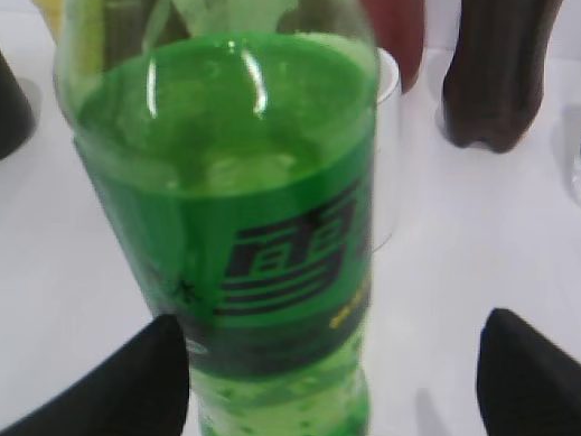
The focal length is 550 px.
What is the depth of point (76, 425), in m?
0.078
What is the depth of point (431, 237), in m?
0.244
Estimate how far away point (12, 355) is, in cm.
20.8
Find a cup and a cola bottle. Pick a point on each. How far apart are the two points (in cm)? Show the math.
Cup: at (389, 206), depth ≈ 23.8 cm
Cola bottle: at (496, 74), depth ≈ 26.8 cm
Difference across the image ≈ 8.5 cm
Depth difference = 26.8 - 23.8 = 3.0 cm
Total distance = √(difference across the image² + depth difference²) = √(8.5² + 3.0²) = 9.0 cm
